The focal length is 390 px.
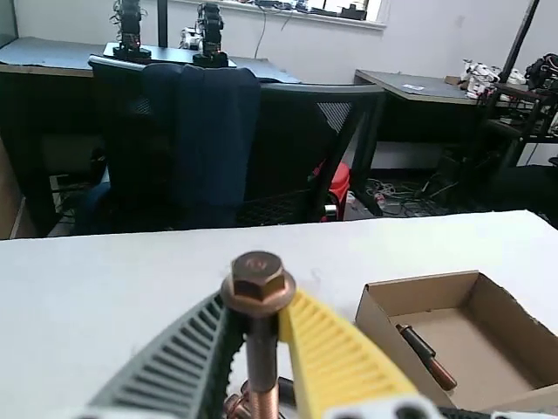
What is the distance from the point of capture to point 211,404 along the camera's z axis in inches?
3.31

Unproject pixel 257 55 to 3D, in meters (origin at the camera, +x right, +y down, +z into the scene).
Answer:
(-0.146, -1.028, 2.589)

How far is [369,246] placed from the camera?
677mm

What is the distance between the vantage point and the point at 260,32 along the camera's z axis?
99.73 inches

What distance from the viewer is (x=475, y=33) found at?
2711 millimetres

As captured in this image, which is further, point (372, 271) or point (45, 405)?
point (372, 271)

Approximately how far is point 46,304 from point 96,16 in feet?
6.96

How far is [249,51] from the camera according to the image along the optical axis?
2568mm

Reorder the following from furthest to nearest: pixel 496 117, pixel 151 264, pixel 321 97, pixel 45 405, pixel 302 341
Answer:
1. pixel 496 117
2. pixel 321 97
3. pixel 151 264
4. pixel 45 405
5. pixel 302 341

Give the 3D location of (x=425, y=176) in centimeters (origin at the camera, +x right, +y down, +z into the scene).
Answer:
(104.4, -25.4, 283.3)

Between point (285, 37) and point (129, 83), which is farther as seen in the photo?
point (285, 37)

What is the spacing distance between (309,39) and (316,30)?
2.97 inches

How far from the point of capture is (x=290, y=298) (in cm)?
11.4

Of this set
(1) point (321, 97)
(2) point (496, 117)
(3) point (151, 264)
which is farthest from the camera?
(2) point (496, 117)

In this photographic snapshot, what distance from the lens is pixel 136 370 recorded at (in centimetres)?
8.6

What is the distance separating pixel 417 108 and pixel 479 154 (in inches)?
18.48

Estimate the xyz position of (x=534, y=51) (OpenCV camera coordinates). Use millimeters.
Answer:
(1735, -1098, 2681)

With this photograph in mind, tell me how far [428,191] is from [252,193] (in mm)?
2013

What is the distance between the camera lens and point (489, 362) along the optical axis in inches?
19.08

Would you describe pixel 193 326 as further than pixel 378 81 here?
No

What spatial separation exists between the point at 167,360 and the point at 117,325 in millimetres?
407

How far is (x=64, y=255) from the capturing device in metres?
0.56

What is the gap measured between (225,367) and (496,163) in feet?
8.10
